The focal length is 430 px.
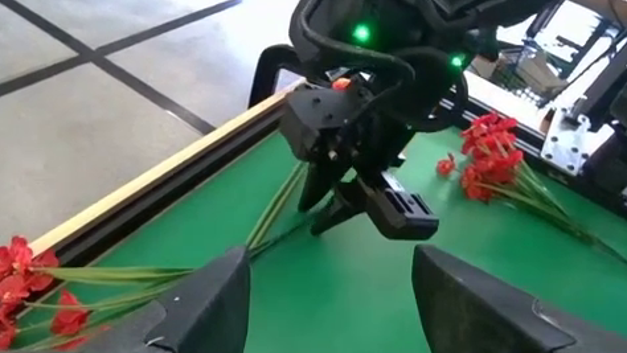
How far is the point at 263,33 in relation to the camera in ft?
8.286

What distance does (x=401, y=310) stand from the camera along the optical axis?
37.4 centimetres

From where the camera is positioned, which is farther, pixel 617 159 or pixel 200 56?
pixel 200 56

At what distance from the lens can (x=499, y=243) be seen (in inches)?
18.51

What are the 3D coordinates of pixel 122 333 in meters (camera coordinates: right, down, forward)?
(-0.028, 0.023, 0.061)

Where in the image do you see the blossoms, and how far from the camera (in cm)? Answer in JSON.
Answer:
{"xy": [23, 279], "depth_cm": 27.9}

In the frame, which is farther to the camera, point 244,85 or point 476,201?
point 244,85

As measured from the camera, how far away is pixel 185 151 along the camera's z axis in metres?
0.423

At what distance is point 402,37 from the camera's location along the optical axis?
11.08 inches

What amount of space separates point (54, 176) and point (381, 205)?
1.408 metres

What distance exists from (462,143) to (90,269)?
480mm

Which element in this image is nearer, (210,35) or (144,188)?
(144,188)

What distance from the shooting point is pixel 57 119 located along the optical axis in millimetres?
1589

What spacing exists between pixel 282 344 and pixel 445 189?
28.4cm

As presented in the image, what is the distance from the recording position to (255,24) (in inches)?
101.53

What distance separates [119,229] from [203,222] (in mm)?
72

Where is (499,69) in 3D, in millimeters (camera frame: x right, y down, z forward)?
(933, -538, 2218)

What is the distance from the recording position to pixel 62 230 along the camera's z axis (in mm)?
322
